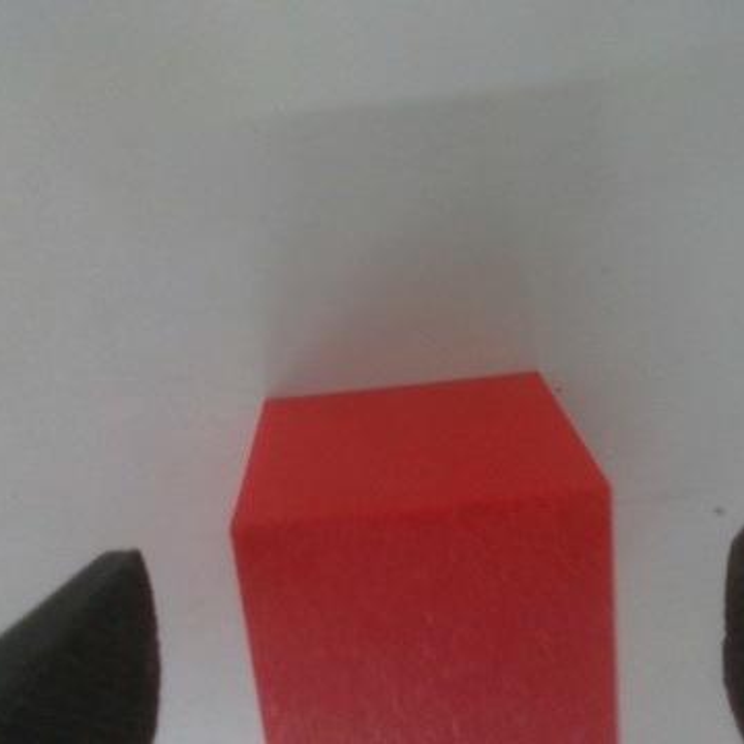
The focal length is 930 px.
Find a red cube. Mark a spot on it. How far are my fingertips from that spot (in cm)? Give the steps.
Where the fingertips would meet: at (450, 616), depth: about 11.9 cm
Red cube: at (422, 523), depth: about 12.0 cm
Ahead = object depth - fingertip depth = 12.0 - 11.9 = 0.1 cm
Right of the fingertips: about -0.4 cm
Down from the fingertips: about -1.2 cm
Distance = sqrt(ahead^2 + right^2 + down^2) = sqrt(0.1^2 + (-0.4)^2 + (-1.2)^2) = 1.3 cm
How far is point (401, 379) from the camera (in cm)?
16.5
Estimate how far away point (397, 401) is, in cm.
15.9
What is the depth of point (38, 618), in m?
0.098
